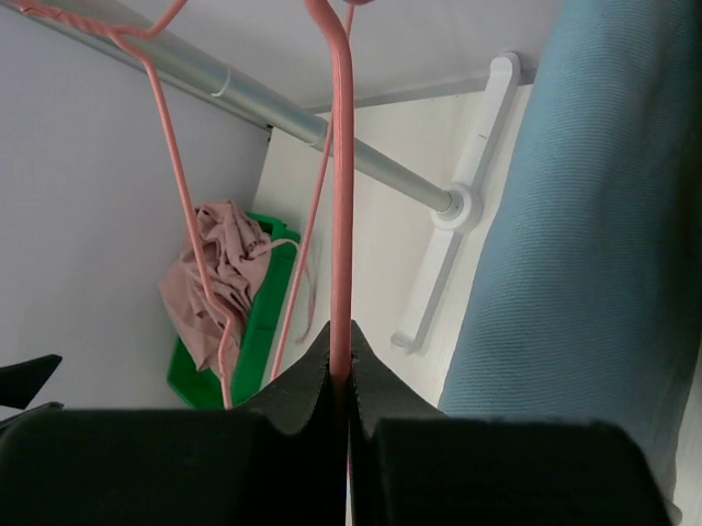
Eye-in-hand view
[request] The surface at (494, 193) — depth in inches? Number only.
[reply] 19.4
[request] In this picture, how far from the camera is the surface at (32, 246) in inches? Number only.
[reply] 27.1
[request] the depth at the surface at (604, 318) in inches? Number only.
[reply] 6.5
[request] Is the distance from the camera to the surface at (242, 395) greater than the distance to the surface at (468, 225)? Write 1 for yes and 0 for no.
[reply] 1
